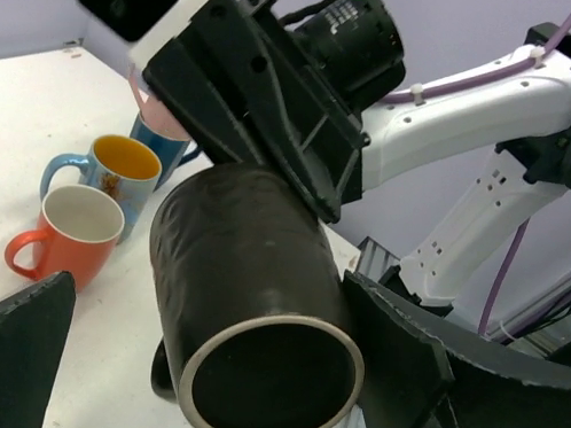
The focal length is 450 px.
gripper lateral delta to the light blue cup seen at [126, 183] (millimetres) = left 102
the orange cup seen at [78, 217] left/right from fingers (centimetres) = left 15
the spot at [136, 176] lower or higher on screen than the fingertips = higher
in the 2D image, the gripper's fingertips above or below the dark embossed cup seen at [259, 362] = above
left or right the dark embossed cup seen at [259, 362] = right
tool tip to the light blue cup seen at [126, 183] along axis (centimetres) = 29
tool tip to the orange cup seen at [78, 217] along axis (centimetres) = 25
